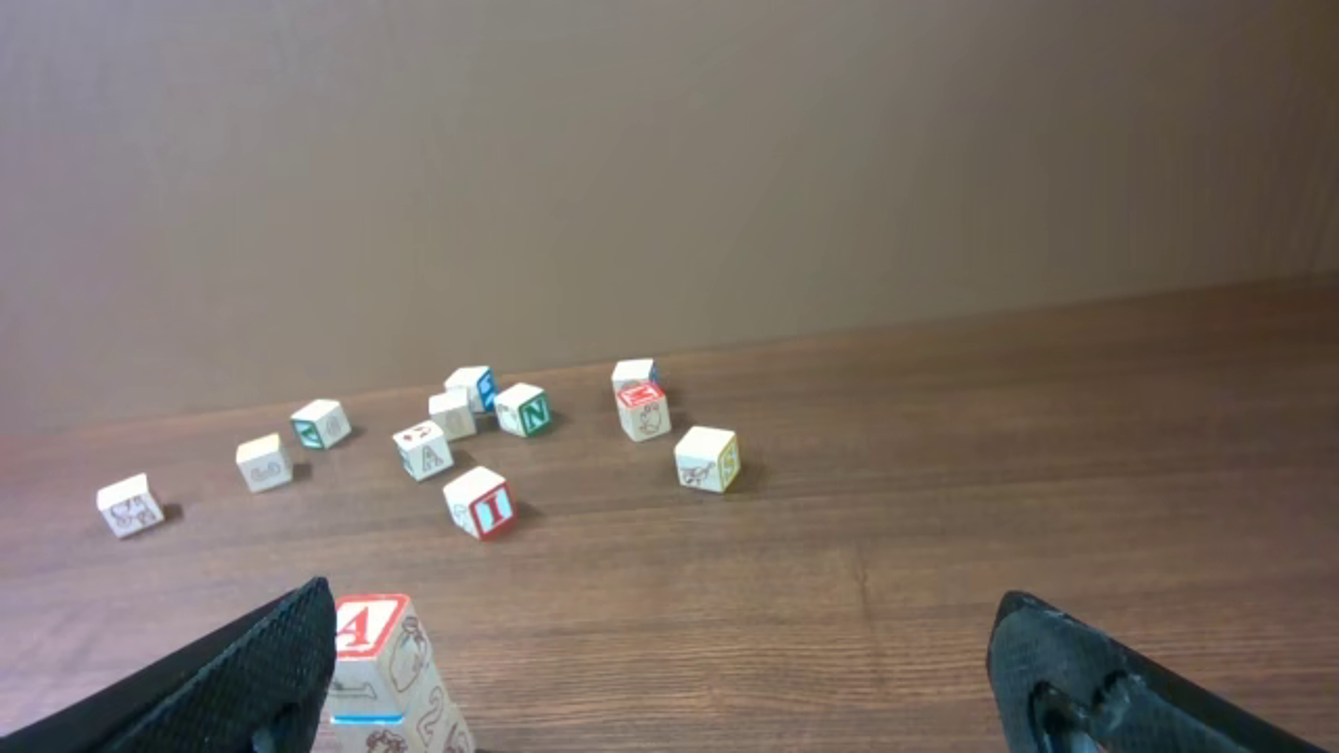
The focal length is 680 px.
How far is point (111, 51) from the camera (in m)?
0.54
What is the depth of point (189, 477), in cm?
56.5
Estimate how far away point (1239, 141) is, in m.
0.54
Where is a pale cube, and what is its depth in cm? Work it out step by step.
Location: (128, 505)
Opposite edges: (119, 483), (137, 530)
Span in pixels = √((137 - 119)² + (530 - 483)²) = 50 px
True span ≈ 3.7 cm
Distance from the camera = focal length · true span / span in pixels = 680 · 3.7 / 50 = 50.3 cm
